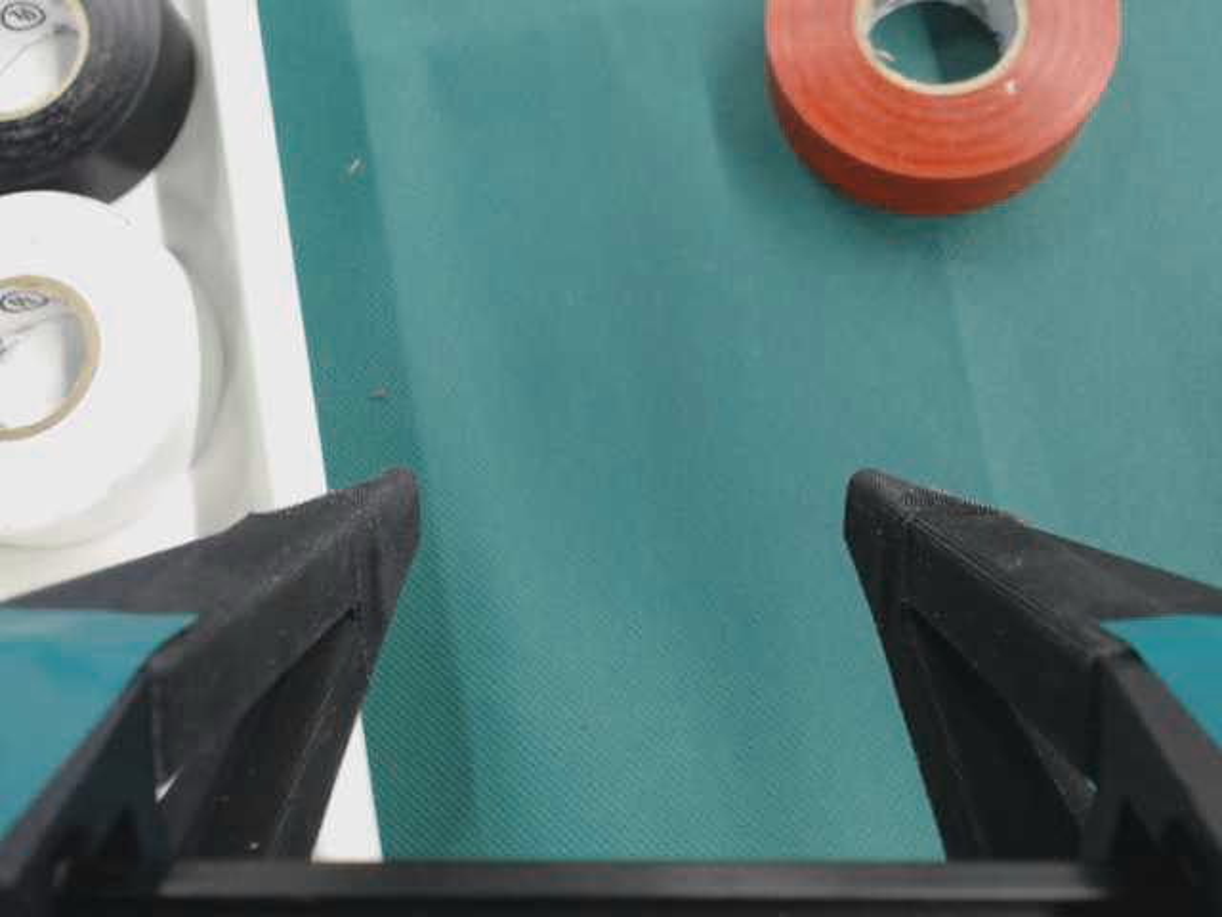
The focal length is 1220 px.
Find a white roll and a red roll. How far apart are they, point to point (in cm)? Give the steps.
White roll: pixel (100, 319), depth ≈ 25.7 cm
Red roll: pixel (905, 144), depth ≈ 24.8 cm
Gap in the image plane ≈ 17.2 cm
Depth gap = 25.7 - 24.8 = 0.9 cm
Straight-line distance = √(gap in the image plane² + depth gap²) = √(17.2² + 0.9²) = 17.2 cm
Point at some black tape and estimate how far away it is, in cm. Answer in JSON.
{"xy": [104, 134], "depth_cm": 27.0}
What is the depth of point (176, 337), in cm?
25.6
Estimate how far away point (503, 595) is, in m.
0.26
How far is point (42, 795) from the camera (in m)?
0.09
